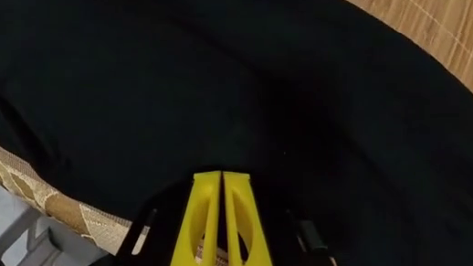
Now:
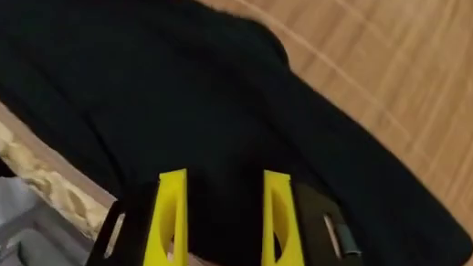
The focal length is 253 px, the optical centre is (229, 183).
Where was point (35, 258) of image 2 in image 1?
[66, 240]
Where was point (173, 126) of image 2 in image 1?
[81, 69]
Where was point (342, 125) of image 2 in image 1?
[314, 2]
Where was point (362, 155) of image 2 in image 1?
[356, 44]
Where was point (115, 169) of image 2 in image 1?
[41, 139]
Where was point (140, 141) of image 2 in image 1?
[53, 98]
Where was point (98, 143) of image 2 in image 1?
[19, 115]
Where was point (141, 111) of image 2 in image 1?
[47, 63]
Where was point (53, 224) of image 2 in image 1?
hidden
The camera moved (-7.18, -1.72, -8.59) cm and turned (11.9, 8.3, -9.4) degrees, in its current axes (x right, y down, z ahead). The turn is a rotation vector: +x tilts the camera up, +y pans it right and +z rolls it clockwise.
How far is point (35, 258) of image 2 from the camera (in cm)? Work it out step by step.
In image 1: (66, 240)
Lens distortion: too large to triangulate
Depth ~ 92.7 cm
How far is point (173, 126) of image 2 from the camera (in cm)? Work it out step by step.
In image 1: (81, 69)
Lens distortion: too large to triangulate
Depth ~ 25.8 cm
